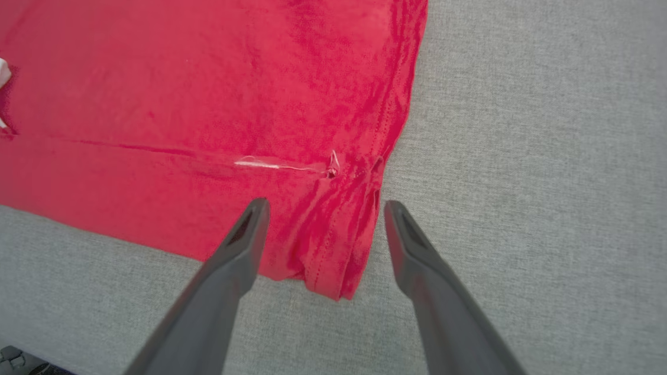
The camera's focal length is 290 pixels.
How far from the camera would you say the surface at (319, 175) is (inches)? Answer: Approximately 6.5 in.
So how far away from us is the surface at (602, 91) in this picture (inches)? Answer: 7.2 in from the camera.
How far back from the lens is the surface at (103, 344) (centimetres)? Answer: The depth is 17.3 cm.
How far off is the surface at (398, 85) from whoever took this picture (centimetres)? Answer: About 17.2 cm from the camera.
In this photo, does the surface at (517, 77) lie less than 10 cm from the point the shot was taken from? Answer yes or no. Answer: No
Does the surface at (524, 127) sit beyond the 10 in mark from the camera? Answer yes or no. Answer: No
